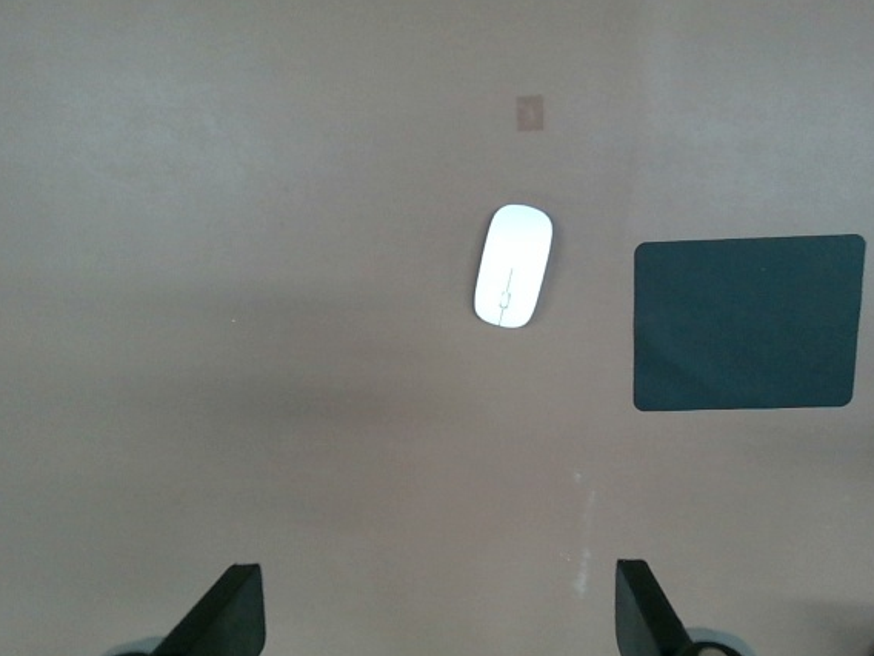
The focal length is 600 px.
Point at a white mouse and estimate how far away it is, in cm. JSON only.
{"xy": [517, 240], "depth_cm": 54.6}
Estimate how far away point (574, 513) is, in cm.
61.3
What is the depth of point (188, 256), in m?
0.58
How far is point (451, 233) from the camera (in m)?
0.56
